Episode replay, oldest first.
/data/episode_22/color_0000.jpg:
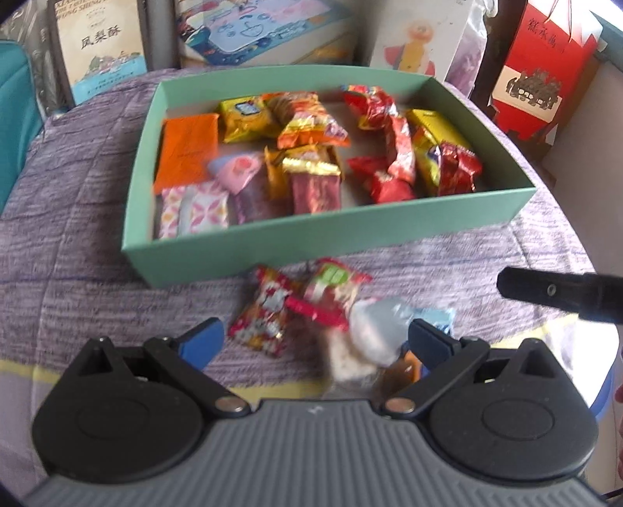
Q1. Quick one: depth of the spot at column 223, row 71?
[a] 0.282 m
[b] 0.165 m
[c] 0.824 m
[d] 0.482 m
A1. a

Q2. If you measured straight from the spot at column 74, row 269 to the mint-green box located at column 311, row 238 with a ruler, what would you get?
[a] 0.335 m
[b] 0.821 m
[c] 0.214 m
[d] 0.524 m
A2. c

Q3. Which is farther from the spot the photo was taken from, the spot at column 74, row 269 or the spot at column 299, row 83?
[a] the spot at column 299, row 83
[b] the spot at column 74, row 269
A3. a

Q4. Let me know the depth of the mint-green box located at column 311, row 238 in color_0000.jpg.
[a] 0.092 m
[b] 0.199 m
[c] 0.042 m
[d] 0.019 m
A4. b

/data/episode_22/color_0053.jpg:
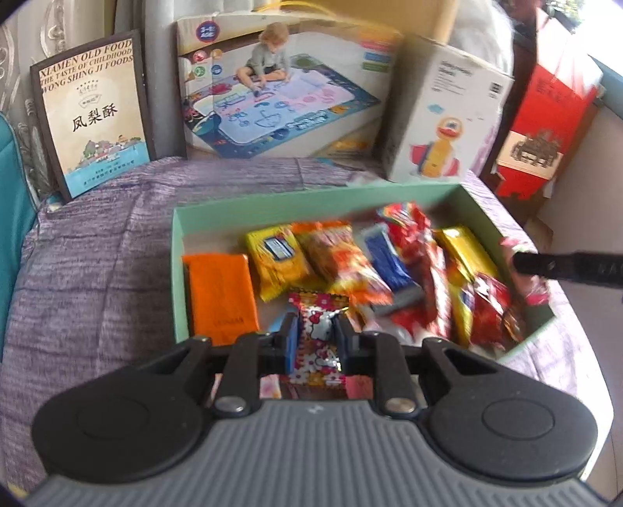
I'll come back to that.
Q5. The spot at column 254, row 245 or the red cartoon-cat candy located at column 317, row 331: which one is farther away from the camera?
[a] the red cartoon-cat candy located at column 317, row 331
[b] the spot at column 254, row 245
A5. b

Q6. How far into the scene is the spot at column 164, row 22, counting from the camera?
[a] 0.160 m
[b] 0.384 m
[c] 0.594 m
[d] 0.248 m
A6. d

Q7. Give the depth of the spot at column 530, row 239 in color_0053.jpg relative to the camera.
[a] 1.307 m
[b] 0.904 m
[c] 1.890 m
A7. b

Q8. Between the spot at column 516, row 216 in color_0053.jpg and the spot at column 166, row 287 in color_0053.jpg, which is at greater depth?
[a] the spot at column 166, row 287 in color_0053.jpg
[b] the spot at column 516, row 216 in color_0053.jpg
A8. b

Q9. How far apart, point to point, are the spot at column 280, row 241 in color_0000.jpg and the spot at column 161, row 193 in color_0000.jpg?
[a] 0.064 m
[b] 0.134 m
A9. b

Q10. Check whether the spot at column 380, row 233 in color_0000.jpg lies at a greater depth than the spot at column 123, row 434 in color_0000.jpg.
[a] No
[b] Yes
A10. b

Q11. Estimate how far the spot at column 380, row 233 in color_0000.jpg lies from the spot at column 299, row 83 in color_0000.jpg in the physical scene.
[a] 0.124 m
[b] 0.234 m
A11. b

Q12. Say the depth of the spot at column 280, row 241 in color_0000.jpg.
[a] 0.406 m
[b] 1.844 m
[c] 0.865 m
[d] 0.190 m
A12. d

